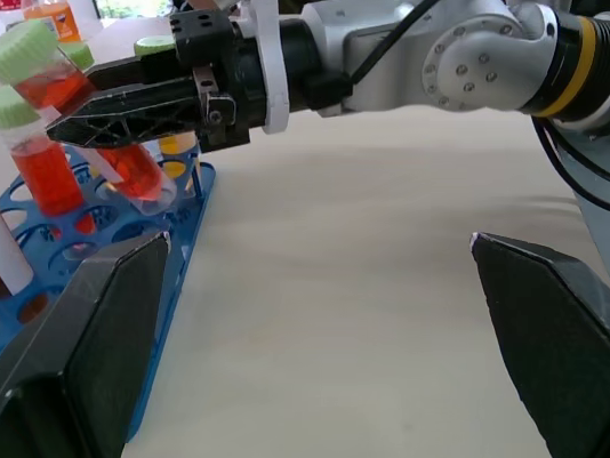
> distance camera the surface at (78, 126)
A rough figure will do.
About 22 cm.
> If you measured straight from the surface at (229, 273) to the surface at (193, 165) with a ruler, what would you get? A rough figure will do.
About 9 cm.
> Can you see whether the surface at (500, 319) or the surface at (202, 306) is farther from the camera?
The surface at (202, 306).
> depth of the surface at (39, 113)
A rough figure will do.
About 22 cm.
